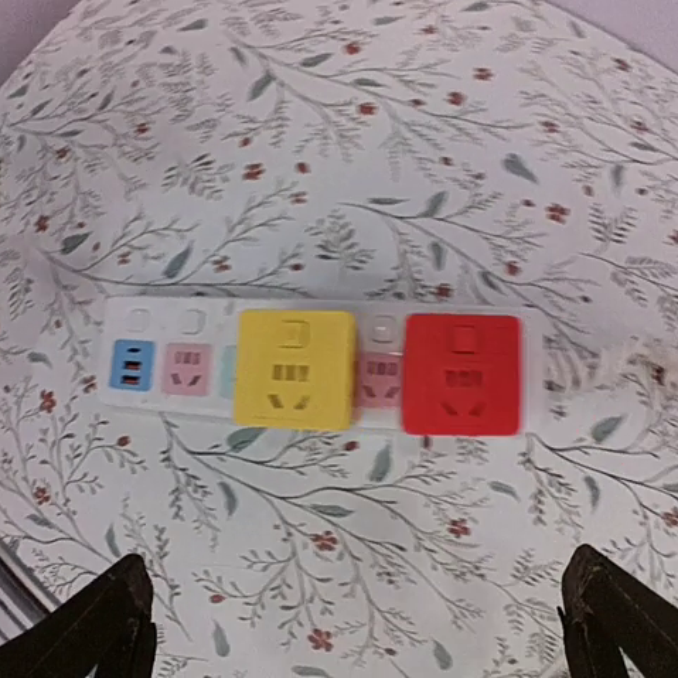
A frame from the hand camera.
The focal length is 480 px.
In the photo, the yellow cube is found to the left of the gripper.
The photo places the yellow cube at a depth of 0.236 metres.
